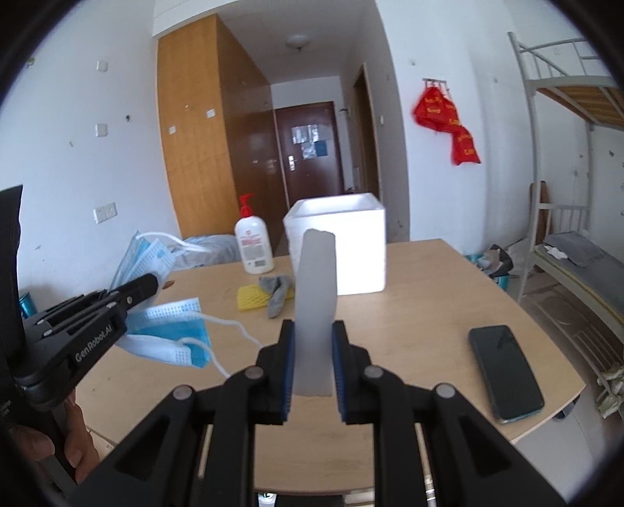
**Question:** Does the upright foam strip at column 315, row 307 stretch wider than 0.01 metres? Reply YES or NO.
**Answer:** YES

